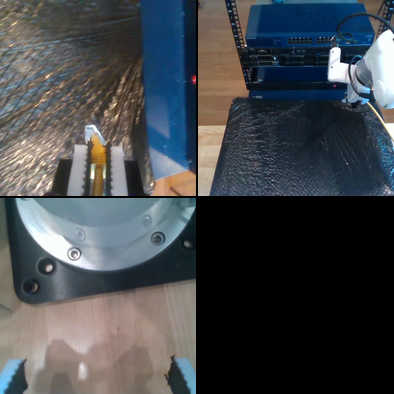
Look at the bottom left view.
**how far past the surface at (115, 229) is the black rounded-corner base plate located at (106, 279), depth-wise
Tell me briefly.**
Approximately 4.7cm.

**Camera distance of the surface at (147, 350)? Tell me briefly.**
The depth is 16.5cm.

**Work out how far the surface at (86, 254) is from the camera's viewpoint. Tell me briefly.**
It's about 15.4cm away.

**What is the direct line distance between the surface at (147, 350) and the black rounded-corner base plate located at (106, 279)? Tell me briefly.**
5.4cm or so.

